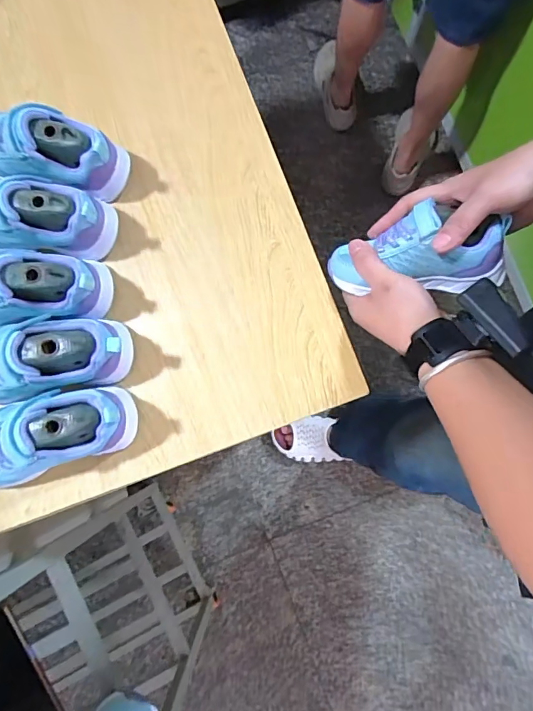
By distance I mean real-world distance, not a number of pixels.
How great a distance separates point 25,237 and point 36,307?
0.069 metres

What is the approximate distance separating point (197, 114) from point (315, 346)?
280 mm

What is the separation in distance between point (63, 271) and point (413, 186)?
1.132 m

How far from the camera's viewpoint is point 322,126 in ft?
4.260

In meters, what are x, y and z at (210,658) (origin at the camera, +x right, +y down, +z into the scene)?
(-0.133, 0.721, 1.109)

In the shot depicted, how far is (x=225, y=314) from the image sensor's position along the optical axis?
17.93 inches

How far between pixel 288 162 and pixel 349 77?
0.265 m

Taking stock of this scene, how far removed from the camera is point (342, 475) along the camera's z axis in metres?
1.176

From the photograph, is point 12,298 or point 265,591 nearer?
point 12,298

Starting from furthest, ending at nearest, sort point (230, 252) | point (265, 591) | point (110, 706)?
point (265, 591), point (110, 706), point (230, 252)

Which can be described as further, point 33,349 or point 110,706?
point 110,706

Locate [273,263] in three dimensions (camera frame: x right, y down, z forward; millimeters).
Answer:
(8, -94, 462)

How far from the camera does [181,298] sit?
0.457 m

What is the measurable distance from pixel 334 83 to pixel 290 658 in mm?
1489

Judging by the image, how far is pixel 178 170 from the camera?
46.9 cm

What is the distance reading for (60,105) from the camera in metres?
0.483

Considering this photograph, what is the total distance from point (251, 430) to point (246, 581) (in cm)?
85.7

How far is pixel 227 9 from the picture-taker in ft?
4.150

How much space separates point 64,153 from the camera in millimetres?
409

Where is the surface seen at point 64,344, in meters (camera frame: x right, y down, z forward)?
(-0.164, -0.009, 0.376)

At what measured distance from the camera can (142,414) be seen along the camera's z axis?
44.6 centimetres

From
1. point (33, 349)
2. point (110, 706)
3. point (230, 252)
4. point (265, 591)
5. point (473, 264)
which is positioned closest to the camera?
point (33, 349)
